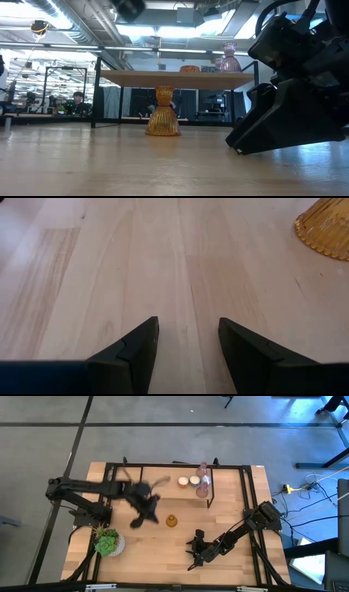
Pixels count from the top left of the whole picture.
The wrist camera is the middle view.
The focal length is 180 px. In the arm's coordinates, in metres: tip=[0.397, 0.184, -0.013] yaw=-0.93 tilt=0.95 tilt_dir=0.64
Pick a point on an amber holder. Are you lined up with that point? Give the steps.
Amber holder: at (327, 225)
Spot straight below the gripper: (190, 329)
Gap right in the picture ≈ 0.119 m
Gap up in the picture ≈ 0.088 m
Picture right, in the arm's axes = (cos(yaw), sin(yaw)) = (cos(-0.93), sin(-0.93)) = (0.598, -0.802)
Picture up, in the arm's axes = (-sin(yaw), cos(yaw)) = (0.802, 0.598)
Move = gap right × picture right + gap up × picture up = 0.119 × (0.598, -0.802) + 0.088 × (0.802, 0.598) = (0.142, -0.043) m
New position = tip + move = (0.397, 0.184) + (0.142, -0.043) = (0.539, 0.141) m
Length of the move = √(0.142² + (-0.043)²) = 0.148 m
Lined up (within 0.02 m)? 0.148 ≥ 0.02, so no
